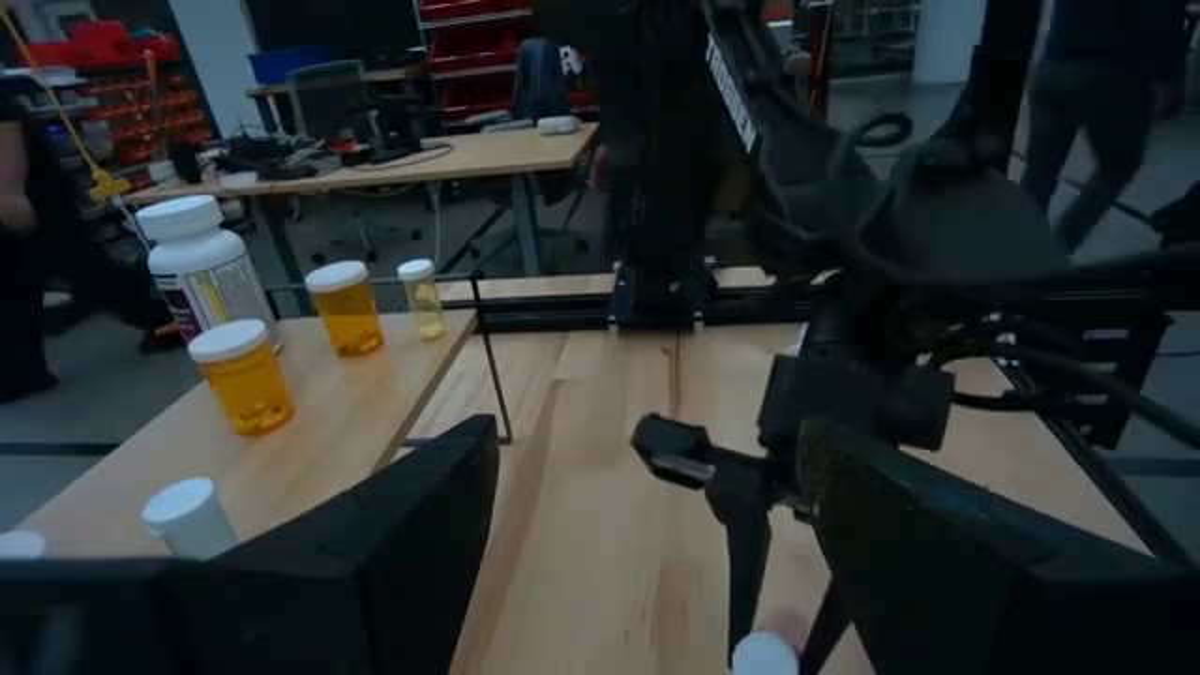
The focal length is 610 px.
Query: How long is it, the small yellow vial at (231, 353)?
Options: 317 mm | 154 mm | 75 mm | 650 mm
Result: 75 mm
Query: Check which of the small yellow vial at (231, 353) and the small white bottle at (201, 265) is farther from the camera.
Options: the small yellow vial | the small white bottle
Result: the small white bottle
Query: I'd like to know the distance between the small white bottle at (201, 265) and the small yellow vial at (231, 353).
Options: 55 mm | 114 mm | 235 mm
Result: 114 mm
